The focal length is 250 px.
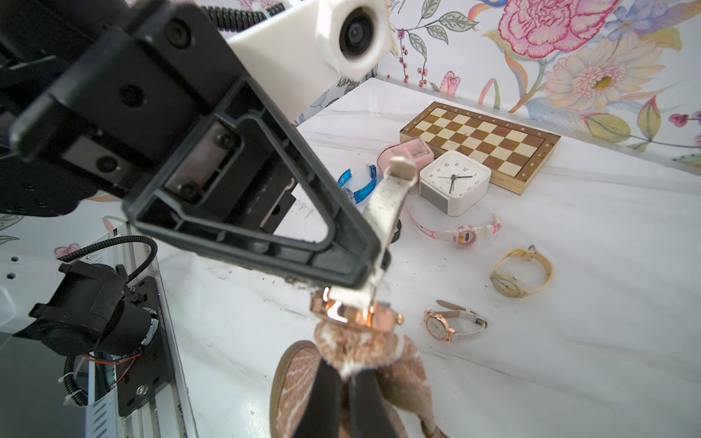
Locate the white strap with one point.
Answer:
(389,201)

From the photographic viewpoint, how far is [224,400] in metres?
0.309

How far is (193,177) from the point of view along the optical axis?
83mm

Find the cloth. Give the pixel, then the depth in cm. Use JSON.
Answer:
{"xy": [364, 351], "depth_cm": 7.7}

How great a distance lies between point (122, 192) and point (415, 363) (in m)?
0.114

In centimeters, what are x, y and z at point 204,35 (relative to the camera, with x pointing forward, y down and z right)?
(7.4, -4.9, -4.1)

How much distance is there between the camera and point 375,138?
0.563 metres

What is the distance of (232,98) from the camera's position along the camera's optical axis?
84 millimetres

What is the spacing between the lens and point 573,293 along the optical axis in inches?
11.51

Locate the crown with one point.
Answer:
(398,320)

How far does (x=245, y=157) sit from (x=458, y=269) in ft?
1.094

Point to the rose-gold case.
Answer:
(355, 316)

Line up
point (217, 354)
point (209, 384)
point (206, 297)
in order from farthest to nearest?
point (206, 297)
point (217, 354)
point (209, 384)

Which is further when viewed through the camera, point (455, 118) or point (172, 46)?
point (455, 118)

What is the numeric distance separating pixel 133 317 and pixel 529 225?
0.586m

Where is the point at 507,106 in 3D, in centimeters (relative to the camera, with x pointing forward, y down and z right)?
(54.2, -21.3, 36.6)

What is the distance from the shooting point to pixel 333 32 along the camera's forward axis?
103 millimetres

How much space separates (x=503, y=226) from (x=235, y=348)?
42.2 cm

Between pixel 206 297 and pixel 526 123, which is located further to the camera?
pixel 526 123

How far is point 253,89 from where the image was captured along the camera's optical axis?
0.084 m

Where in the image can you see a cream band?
[519, 272]

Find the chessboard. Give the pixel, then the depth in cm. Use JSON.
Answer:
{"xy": [482, 145], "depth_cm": 43.6}

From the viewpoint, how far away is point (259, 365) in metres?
0.325
